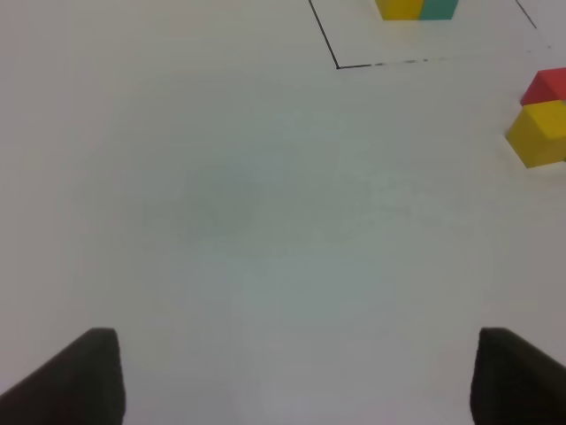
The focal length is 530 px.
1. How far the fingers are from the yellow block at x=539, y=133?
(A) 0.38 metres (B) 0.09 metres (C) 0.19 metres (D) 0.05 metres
(A)
